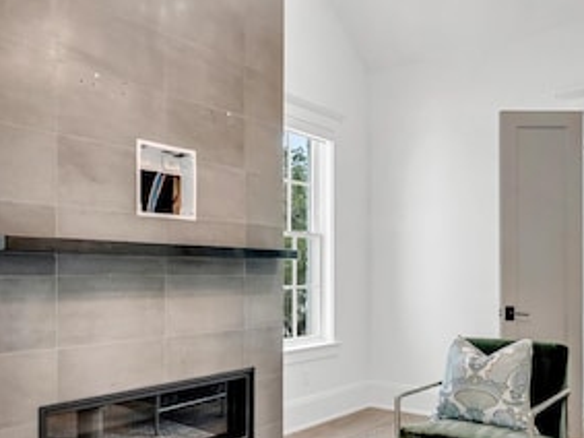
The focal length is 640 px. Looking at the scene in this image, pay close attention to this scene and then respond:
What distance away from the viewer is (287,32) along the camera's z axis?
16.3 ft

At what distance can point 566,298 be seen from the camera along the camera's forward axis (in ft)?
15.0

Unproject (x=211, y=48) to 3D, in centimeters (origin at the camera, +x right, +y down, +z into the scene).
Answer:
(-46, -94, 362)

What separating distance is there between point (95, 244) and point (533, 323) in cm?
325

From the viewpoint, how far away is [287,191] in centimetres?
511

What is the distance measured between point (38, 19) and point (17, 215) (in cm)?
86

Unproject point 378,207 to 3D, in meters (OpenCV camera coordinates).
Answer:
(0.77, -0.09, 5.84)

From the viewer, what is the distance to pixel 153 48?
329 cm

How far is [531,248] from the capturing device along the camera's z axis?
4.74m

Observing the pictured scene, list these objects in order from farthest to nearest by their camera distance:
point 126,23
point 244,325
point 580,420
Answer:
point 580,420 → point 244,325 → point 126,23

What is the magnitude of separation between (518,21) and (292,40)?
5.77 ft

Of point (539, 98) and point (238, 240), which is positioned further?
point (539, 98)

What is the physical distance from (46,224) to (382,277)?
3.58 meters

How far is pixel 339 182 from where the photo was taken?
218 inches

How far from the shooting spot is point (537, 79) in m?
5.19

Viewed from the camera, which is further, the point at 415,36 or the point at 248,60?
the point at 415,36

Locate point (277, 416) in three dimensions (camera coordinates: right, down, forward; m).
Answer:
(-0.09, 1.24, 3.90)

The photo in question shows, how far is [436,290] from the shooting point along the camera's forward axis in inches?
215

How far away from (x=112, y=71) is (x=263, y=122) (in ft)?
3.63

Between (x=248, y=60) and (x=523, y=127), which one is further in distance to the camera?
(x=523, y=127)

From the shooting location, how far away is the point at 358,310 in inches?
223

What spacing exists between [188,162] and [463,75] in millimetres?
3020

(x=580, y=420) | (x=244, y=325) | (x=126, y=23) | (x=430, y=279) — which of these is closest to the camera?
(x=126, y=23)
